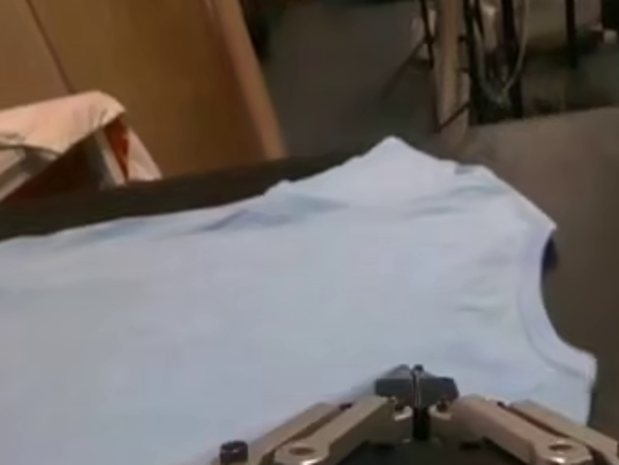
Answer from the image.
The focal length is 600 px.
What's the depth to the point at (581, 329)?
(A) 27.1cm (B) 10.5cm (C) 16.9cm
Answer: (A) 27.1cm
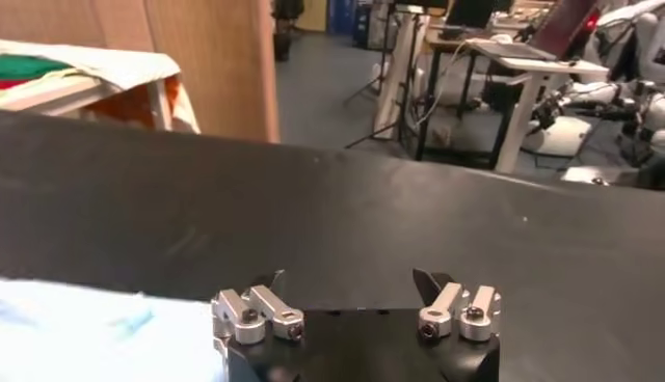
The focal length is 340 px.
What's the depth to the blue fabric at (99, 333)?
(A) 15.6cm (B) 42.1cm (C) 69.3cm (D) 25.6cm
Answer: (D) 25.6cm
